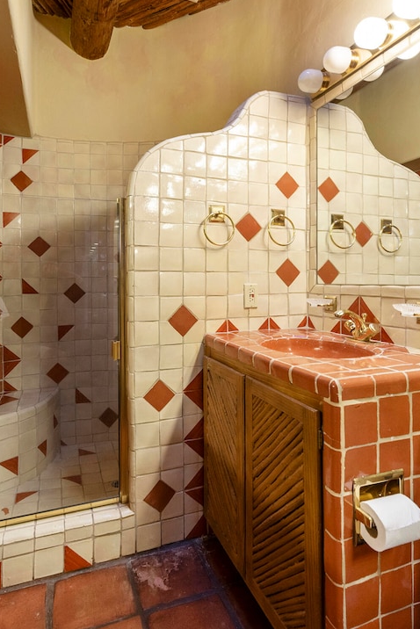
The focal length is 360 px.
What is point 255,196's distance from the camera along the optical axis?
62.8 inches

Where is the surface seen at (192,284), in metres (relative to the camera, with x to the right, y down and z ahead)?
(-0.08, -0.13, 1.50)

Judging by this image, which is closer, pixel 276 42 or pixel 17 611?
pixel 17 611

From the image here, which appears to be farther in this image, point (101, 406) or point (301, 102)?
point (101, 406)

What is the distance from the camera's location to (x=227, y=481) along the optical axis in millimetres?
1341

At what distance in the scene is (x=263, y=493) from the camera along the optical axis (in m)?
1.10

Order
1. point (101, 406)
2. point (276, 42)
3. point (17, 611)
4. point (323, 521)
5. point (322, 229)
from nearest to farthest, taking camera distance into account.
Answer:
point (323, 521) → point (17, 611) → point (322, 229) → point (276, 42) → point (101, 406)

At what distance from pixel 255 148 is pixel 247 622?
1.77 metres

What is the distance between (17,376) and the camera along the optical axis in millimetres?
2212

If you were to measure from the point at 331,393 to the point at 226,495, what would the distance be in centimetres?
76

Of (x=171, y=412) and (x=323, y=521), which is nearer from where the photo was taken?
(x=323, y=521)

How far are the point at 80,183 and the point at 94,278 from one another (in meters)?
0.63

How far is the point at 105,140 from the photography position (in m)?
2.25

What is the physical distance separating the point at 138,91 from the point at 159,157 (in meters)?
1.21

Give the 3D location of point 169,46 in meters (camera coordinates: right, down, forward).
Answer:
(-0.27, -1.77, 2.22)

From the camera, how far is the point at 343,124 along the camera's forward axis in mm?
1529

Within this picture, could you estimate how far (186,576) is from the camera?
1.39m

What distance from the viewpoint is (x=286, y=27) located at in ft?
6.10

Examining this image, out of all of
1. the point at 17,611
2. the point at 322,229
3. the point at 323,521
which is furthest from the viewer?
the point at 322,229

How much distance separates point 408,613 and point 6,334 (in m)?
2.22

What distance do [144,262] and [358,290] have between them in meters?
0.88

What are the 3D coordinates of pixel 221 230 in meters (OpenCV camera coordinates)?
(0.05, -0.37, 1.54)

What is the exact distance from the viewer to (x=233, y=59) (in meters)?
2.22
